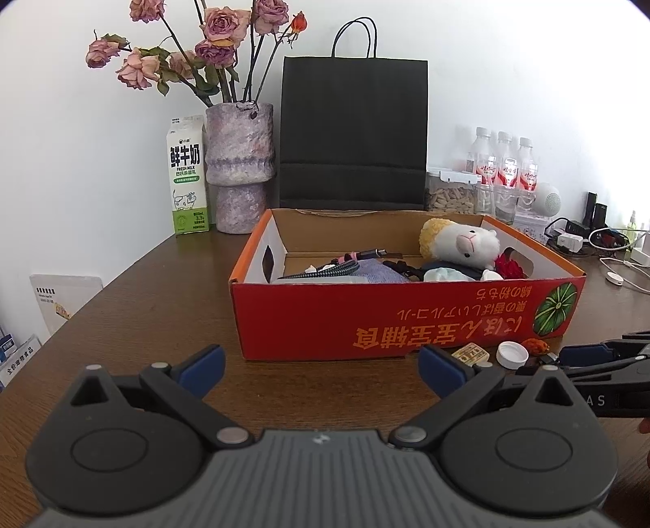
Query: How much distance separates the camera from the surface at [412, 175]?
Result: 490 millimetres
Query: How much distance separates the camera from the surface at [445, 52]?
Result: 488 millimetres
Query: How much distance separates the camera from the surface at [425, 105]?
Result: 437 millimetres
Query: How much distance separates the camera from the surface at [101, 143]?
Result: 567 millimetres
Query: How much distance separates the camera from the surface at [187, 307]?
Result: 306 millimetres
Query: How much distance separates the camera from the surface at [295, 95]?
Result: 454 millimetres
